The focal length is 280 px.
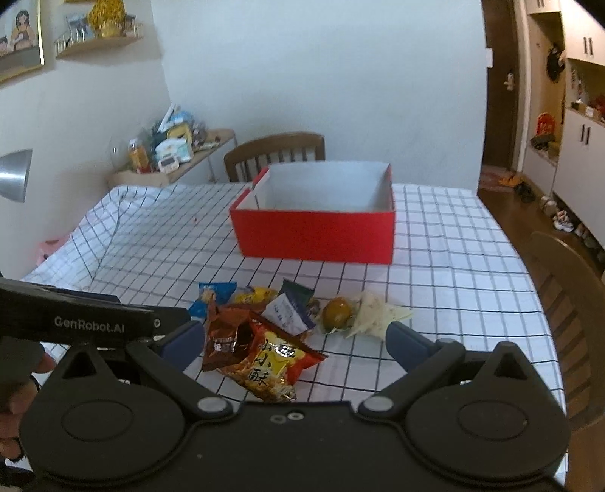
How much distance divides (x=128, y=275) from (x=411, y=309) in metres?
0.57

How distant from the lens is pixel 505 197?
2.05m

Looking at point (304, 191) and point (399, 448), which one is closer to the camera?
point (399, 448)

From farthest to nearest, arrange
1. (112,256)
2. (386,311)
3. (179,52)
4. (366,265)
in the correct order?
(179,52) → (112,256) → (366,265) → (386,311)

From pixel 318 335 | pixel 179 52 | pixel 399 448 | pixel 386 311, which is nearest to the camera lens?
pixel 399 448

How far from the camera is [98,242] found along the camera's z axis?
0.69 meters

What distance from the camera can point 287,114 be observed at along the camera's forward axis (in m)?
1.25

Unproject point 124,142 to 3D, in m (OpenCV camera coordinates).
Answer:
(-0.706, -0.473, 0.919)

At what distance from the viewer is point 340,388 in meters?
0.31

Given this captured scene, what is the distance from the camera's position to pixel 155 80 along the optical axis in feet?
3.68

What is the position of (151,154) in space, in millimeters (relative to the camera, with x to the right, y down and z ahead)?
(-621, -439, 1022)

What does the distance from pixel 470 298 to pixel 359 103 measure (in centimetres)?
109.6

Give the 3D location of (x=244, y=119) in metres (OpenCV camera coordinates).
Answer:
(-0.272, -0.717, 1.310)

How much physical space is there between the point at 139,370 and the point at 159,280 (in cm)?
50.8

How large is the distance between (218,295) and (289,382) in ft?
0.63

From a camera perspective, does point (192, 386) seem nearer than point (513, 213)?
Yes

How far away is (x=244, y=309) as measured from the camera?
0.34 metres

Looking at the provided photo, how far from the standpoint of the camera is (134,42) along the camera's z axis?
0.87 m

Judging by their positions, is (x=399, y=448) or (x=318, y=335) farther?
(x=318, y=335)

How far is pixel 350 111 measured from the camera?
1182mm

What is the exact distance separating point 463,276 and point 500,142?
116.29 inches

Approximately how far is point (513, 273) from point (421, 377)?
49.1 cm

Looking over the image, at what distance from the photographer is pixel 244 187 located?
81.5 cm
